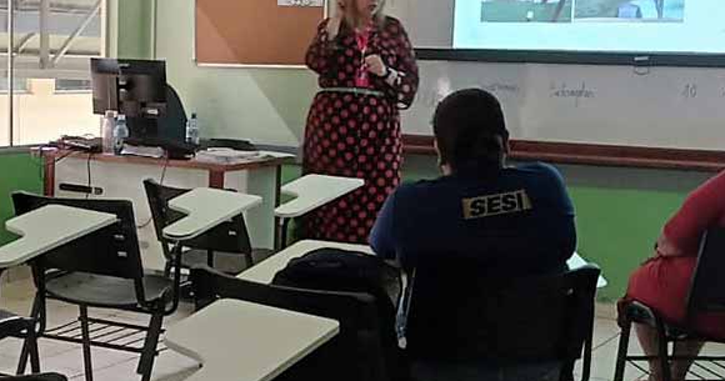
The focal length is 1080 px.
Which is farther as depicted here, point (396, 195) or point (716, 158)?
point (716, 158)

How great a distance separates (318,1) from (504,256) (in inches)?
137

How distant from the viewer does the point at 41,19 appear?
228 inches

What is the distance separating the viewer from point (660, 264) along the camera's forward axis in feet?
11.3

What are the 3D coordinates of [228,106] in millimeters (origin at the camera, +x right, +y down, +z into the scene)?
(-774, -483, 6163)

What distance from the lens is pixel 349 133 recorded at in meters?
4.99

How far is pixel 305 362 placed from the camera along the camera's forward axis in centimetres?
225

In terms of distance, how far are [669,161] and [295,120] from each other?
1.98 metres

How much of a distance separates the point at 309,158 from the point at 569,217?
8.42 feet

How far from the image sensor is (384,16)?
16.4ft

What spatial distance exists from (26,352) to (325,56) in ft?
7.57

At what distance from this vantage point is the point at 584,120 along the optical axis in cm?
521

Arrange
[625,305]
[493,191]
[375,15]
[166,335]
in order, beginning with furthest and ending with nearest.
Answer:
[375,15], [625,305], [493,191], [166,335]

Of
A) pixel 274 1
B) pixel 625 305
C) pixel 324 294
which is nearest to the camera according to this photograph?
pixel 324 294

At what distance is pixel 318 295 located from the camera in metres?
2.09

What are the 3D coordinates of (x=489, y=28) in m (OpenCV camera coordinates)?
(0.61, -0.79, 5.34)

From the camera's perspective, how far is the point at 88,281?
3.64m

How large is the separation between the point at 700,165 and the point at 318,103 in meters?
1.71

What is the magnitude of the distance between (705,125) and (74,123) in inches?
134

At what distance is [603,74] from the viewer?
16.9 ft

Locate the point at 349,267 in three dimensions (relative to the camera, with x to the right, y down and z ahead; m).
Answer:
(-0.03, 0.17, 2.33)

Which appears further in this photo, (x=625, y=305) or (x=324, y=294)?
(x=625, y=305)

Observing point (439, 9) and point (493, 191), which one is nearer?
point (493, 191)
